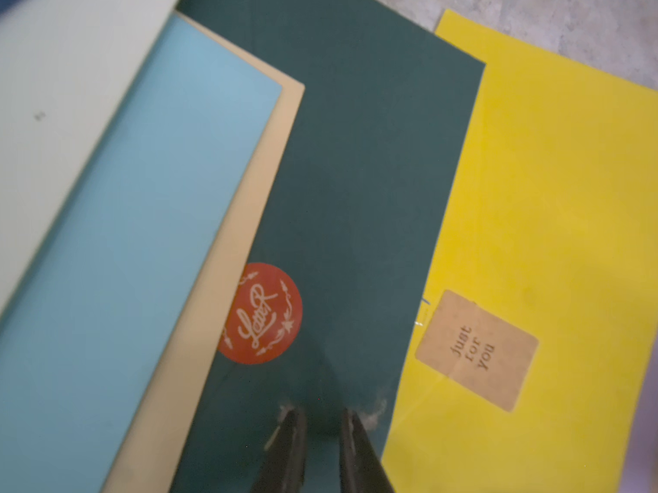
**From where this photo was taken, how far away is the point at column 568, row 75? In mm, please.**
138 millimeters

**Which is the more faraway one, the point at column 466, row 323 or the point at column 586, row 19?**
The point at column 586, row 19

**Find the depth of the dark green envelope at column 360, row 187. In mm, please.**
106 millimeters

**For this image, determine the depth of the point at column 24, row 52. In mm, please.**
70 millimeters

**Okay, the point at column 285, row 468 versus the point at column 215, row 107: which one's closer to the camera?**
The point at column 285, row 468

